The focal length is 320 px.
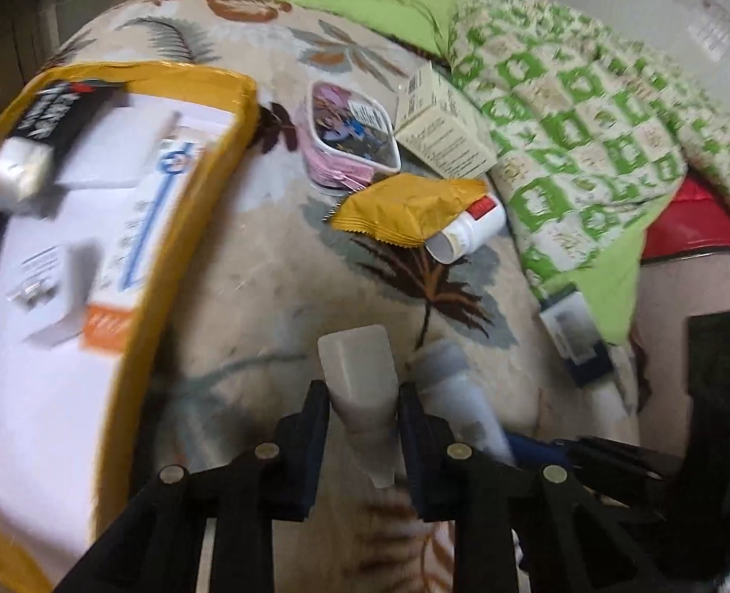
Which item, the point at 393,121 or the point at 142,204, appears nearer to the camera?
the point at 142,204

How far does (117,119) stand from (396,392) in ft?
0.832

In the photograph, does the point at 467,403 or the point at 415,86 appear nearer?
the point at 467,403

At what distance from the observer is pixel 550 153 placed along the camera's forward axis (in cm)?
22.8

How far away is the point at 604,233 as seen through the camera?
21.2 centimetres

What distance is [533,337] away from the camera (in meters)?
0.213

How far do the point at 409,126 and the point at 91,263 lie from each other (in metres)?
0.219

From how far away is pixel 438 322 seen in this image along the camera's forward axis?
193 mm

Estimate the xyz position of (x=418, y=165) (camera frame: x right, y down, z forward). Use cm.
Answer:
(4.3, -10.5, 24.0)

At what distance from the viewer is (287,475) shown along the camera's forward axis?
0.071m

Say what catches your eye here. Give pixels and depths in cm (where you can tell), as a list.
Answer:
- small white box (53, 293)
- long white-and-orange box (142, 230): 13.0 cm
- black case (56, 110)
- green checked cloth (601, 121): 20.2 cm
- yellow-rimmed tray (194, 204): 12.7 cm
- red-capped white bottle (470, 228): 19.3 cm

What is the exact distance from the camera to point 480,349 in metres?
0.195

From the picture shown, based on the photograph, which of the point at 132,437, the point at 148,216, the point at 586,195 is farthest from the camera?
the point at 586,195

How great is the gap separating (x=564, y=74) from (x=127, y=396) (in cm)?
38.6

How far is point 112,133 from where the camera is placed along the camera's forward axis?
0.486ft

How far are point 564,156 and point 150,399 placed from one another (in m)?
0.344

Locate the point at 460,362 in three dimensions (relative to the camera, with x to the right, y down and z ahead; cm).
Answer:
(4.8, 3.3, 15.5)

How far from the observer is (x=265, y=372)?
0.147m
